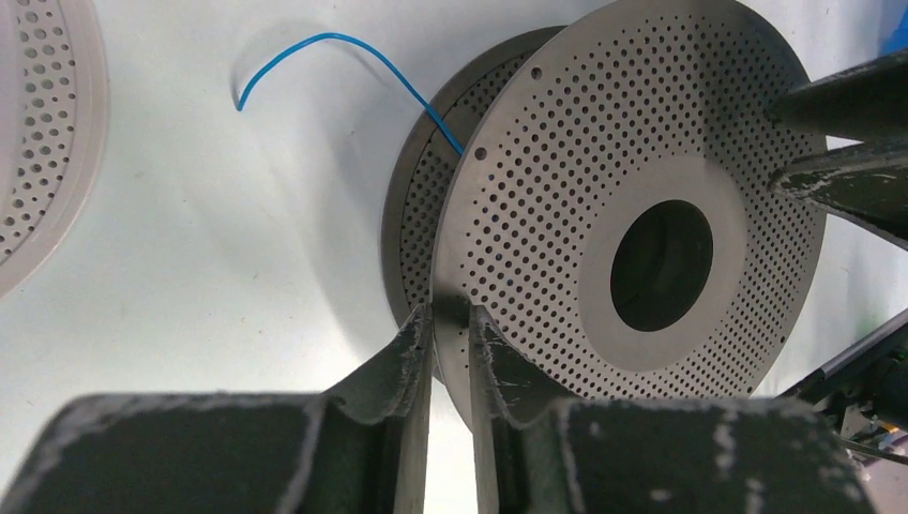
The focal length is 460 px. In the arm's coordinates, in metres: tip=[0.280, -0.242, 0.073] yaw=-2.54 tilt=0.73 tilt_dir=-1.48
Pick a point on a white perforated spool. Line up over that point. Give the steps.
White perforated spool: pixel (61, 117)
Going straight down, the gripper lands at: (451, 315)
Gap right in the image: about -0.109 m
Gap up in the image: about 0.064 m
Image right, in the arm's axes = (cos(yaw), sin(yaw)) = (cos(-2.54), sin(-2.54)) = (-0.824, -0.566)
Image up, in the arm's axes = (-sin(yaw), cos(yaw)) = (0.566, -0.824)
Move = gap right * image right + gap up * image up = -0.109 * (-0.824, -0.566) + 0.064 * (0.566, -0.824) = (0.126, 0.009) m
New position = tip + move = (0.280, -0.242) + (0.126, 0.009) = (0.406, -0.233) m
Length of the move = sqrt(0.126^2 + 0.009^2) = 0.126 m
Already lined up (within 0.02 m)? 0.126 >= 0.02, so no
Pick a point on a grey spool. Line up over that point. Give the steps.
Grey spool: pixel (663, 241)
Going straight down, the gripper lands at: (451, 315)
Gap right in the image: about 0.103 m
Gap up in the image: about 0.013 m
Image right, in the arm's axes = (cos(yaw), sin(yaw)) = (cos(-2.54), sin(-2.54)) = (-0.824, -0.566)
Image up, in the arm's axes = (-sin(yaw), cos(yaw)) = (0.566, -0.824)
Move = gap right * image right + gap up * image up = 0.103 * (-0.824, -0.566) + 0.013 * (0.566, -0.824) = (-0.078, -0.069) m
New position = tip + move = (0.280, -0.242) + (-0.078, -0.069) = (0.202, -0.311) m
Length of the move = sqrt((-0.078)^2 + (-0.069)^2) = 0.104 m
Already lined up (within 0.02 m)? 0.104 >= 0.02, so no
